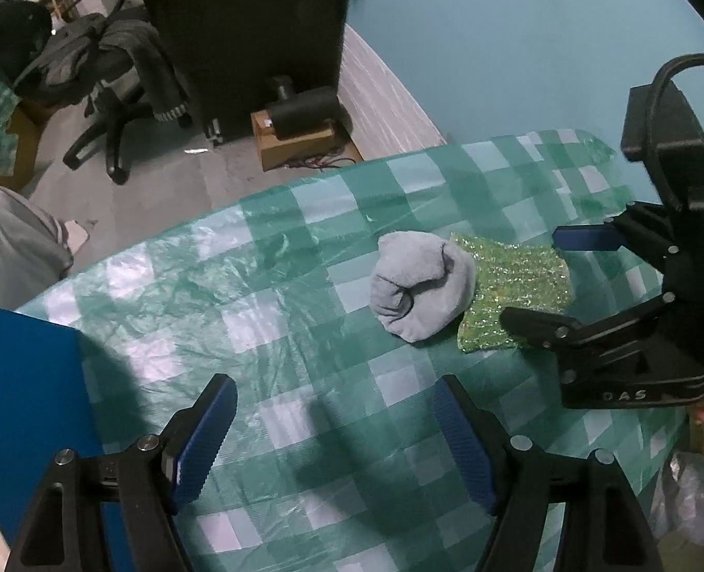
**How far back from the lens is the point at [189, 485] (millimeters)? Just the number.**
64

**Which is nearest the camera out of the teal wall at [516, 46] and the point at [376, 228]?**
point at [376, 228]

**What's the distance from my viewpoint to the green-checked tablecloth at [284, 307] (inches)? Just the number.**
7.3

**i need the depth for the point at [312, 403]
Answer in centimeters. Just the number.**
17.4

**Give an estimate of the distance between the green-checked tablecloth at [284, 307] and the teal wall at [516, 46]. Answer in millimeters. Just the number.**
473

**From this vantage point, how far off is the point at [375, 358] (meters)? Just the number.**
0.185

